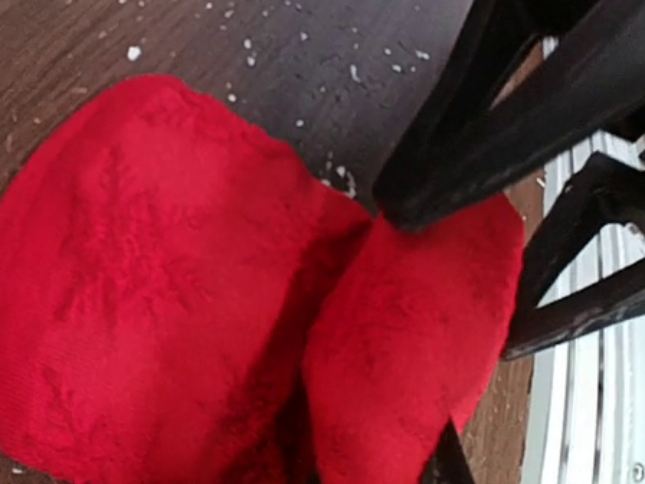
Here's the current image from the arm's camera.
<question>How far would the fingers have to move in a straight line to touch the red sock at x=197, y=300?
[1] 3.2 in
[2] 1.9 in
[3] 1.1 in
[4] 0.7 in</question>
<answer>2</answer>
